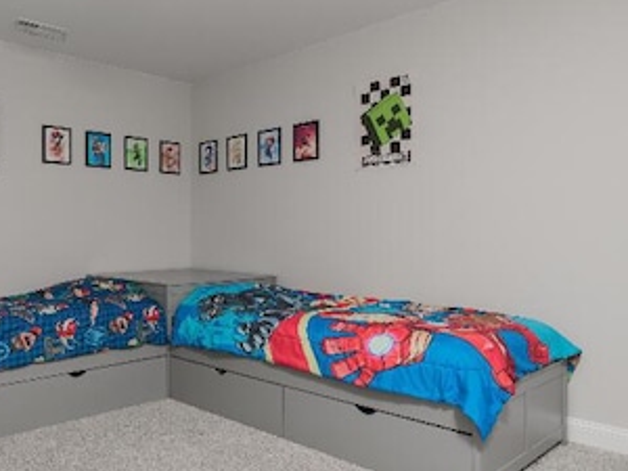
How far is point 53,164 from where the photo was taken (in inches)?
157

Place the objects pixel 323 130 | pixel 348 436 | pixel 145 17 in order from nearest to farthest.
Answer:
pixel 348 436 < pixel 145 17 < pixel 323 130

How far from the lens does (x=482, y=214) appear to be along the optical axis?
3442mm

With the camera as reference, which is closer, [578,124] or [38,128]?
[578,124]

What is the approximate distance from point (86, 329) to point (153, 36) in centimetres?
193

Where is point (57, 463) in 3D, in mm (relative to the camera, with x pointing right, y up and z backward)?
(-1116, -993, -2472)

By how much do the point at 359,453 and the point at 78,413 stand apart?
148 cm

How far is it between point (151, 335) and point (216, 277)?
2.59 feet

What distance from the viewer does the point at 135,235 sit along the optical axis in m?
4.53

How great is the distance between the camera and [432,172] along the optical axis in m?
3.62

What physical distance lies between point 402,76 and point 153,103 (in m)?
1.99

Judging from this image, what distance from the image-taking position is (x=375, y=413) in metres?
2.66

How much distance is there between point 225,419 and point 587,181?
2131 millimetres

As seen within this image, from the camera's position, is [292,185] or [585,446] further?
[292,185]

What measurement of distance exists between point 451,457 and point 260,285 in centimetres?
184

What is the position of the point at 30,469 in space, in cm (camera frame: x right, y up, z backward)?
(-120, -99, -239)

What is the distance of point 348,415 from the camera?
2727 millimetres

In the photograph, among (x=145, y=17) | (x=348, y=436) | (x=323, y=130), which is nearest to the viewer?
(x=348, y=436)

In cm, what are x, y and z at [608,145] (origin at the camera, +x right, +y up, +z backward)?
(131, 41, -308)

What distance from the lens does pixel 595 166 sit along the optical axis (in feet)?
10.2

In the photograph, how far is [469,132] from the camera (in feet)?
11.4

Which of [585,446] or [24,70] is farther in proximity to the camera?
[24,70]

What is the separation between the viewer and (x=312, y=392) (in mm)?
2847
